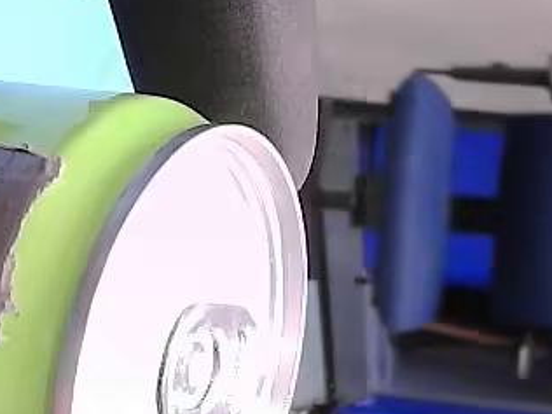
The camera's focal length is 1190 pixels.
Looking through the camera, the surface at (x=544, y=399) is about 3.0 meters away.
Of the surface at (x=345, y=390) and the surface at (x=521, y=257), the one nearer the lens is the surface at (x=521, y=257).
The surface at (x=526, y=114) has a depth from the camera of 2.3 meters.
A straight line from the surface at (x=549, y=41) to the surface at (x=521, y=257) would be 0.5 meters long.
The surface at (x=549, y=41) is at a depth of 2.4 meters.
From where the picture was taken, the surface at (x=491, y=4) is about 2.4 meters away.
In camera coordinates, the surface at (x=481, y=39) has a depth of 2.4 meters.
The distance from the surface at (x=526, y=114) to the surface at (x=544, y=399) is 1.0 meters.
